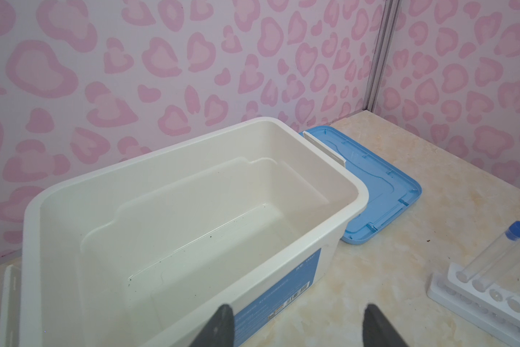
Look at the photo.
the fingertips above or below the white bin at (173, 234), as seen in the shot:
Below
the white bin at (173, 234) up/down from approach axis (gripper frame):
Down: 6.6 inches
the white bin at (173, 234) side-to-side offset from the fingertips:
Left: 7.7 inches
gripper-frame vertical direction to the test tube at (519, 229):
Down
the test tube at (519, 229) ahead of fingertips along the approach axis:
6.2 inches
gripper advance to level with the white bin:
10.2 inches
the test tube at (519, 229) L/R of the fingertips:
Right
